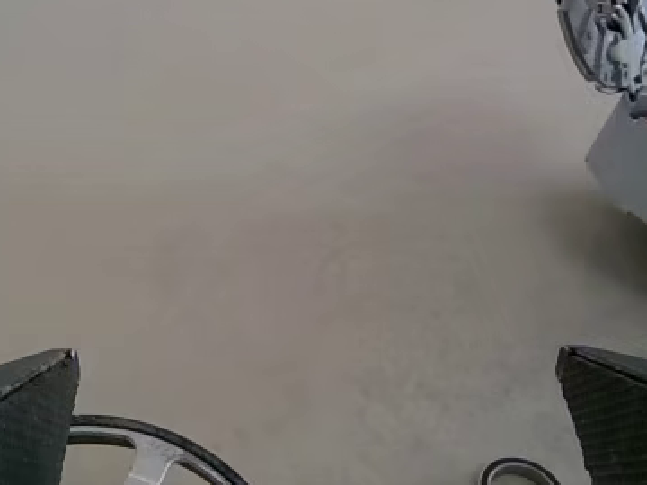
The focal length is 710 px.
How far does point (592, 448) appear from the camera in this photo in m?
0.094

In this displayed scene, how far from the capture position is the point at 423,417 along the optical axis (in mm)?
155

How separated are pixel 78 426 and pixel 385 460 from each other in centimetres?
6.7

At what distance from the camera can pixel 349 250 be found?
0.202 metres

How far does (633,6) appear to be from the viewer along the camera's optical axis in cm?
19.6

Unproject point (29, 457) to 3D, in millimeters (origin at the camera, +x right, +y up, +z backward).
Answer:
(-33, -24, -75)

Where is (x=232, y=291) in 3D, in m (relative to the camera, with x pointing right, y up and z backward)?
(-0.024, -0.013, -0.184)

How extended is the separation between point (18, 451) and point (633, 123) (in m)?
0.186

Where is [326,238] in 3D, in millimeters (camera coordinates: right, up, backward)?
(0, 1, -206)

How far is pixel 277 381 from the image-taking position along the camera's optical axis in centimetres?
15.9

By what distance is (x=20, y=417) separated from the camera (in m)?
0.072

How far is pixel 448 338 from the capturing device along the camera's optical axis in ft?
0.581

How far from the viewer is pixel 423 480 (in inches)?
5.52

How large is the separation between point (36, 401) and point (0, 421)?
1.0 centimetres

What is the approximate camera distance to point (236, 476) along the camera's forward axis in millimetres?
101
